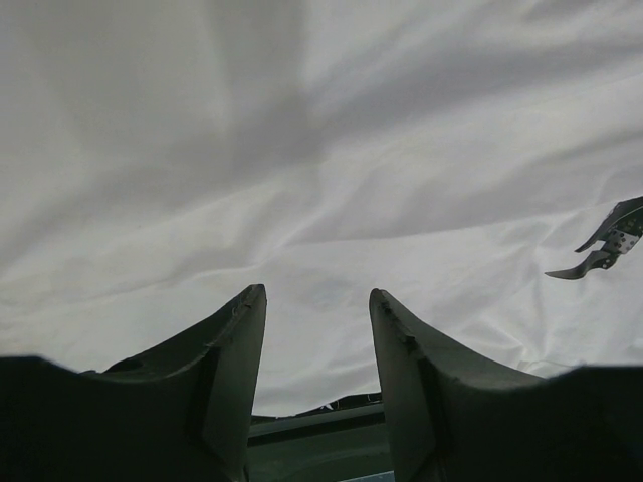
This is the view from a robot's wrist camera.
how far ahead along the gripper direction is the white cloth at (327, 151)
Looks like 2.7 in.
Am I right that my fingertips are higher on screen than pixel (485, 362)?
Yes.
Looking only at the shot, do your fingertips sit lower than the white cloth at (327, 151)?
Yes.
